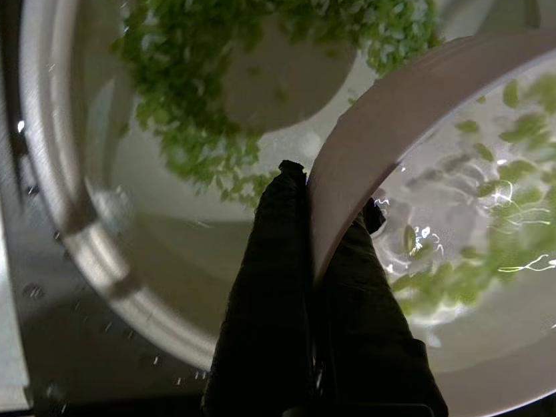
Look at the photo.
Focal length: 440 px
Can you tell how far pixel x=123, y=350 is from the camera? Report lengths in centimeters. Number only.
35.9
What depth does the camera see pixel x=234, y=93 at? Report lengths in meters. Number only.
0.235
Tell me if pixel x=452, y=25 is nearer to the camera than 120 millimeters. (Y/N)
N
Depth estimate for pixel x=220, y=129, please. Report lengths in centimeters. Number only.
24.1
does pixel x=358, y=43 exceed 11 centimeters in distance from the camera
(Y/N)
Y
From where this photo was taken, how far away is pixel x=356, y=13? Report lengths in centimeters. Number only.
23.4
